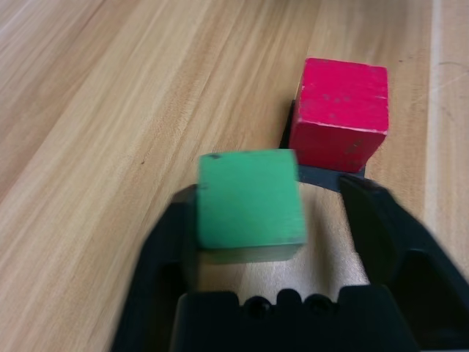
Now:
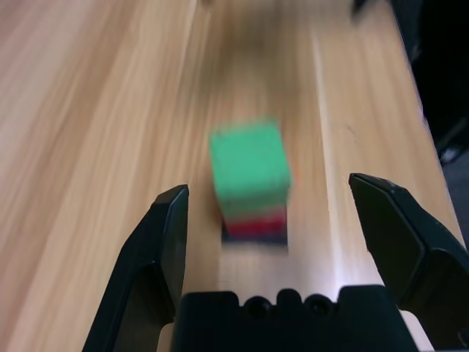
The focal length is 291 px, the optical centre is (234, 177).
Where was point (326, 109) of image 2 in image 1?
[440, 41]
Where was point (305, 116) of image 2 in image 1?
[411, 44]
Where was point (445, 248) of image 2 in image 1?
on the gripper
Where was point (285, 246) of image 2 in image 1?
hidden
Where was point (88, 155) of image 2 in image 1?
[130, 34]
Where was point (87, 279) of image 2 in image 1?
[98, 167]
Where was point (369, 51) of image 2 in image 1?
out of view
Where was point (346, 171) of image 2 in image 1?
[456, 118]
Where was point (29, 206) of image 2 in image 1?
[50, 73]
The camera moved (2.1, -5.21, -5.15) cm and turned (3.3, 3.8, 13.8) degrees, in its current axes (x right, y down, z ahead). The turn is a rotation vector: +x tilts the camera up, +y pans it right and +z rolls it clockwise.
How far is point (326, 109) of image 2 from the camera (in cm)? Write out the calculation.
In image 1: (440, 41)
Lens distortion: small
Without the rotation = (440, 41) rotated by (-3.3, -3.8, -13.8) degrees = (374, 26)
Shift in y = 26 - 109 = -83 px
Pixels from centre = 26 - 177 = -151 px
Depth = (focal length * move down - pixels from centre * move ahead) / shift = (291 * (-5.21) - (-151) * (-5.15)) / (-83) = (-1516.11 - 777.65) / (-83) = -2293.76 / (-83) = 27.6 cm
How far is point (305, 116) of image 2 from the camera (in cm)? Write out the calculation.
In image 1: (411, 44)
Lens distortion: small
Without the rotation = (411, 44) rotated by (-3.3, -3.8, -13.8) degrees = (349, 34)
Shift in y = 34 - 116 = -82 px
Pixels from centre = 34 - 177 = -143 px
Depth = (focal length * move down - pixels from centre * move ahead) / shift = (291 * (-5.21) - (-143) * (-5.15)) / (-82) = (-1516.11 - 736.45) / (-82) = -2252.56 / (-82) = 27.5 cm
